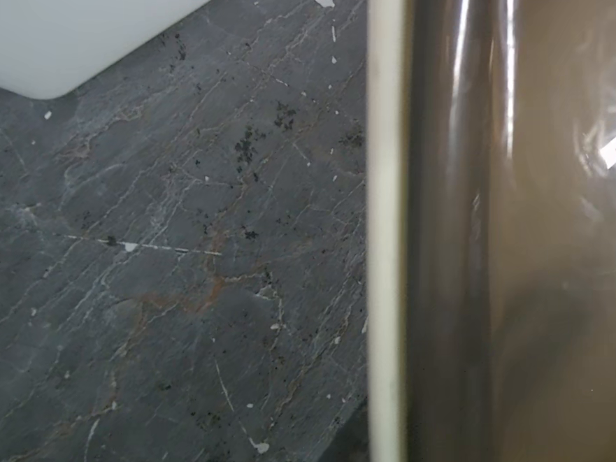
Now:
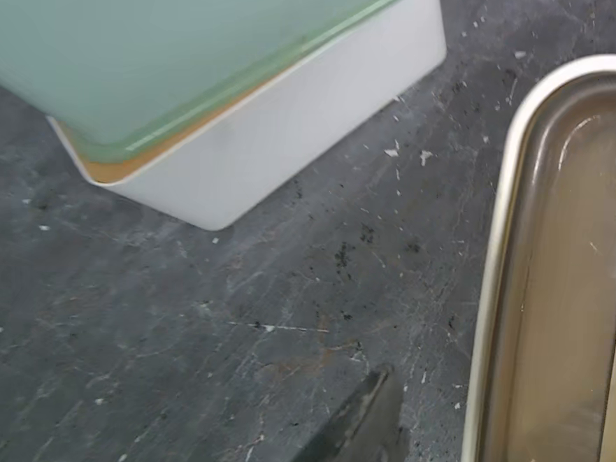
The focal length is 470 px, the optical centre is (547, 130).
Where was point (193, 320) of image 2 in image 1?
[9, 231]
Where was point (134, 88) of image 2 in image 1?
out of view
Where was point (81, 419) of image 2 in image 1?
out of view
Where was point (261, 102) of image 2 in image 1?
out of view
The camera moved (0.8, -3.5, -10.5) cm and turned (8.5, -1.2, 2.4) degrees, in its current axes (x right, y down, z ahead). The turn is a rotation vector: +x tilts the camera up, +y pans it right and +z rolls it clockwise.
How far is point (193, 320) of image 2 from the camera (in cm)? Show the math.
In image 1: (9, 231)
Lens distortion: small, but non-square pixels can throw off triangulation
Depth by eye: about 29.1 cm
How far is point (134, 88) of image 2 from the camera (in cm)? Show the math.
In image 1: out of view, so can't triangulate
Depth by eye: about 21.7 cm
